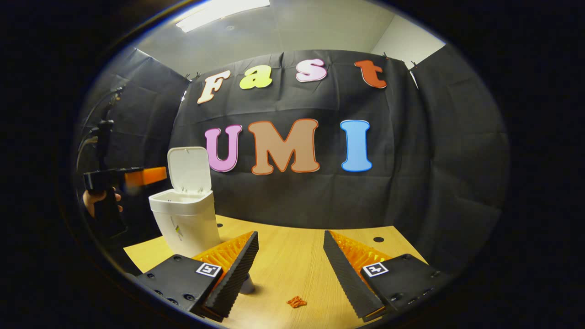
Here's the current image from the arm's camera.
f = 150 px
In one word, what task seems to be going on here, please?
Cleaning

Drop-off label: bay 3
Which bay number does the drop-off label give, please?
Bay 3

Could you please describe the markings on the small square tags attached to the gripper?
Black-and-white fiducial patterns

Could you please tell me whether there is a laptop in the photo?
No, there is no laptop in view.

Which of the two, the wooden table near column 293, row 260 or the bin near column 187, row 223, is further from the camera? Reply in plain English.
For the wooden table near column 293, row 260 versus the bin near column 187, row 223, the deeper object is the wooden table.

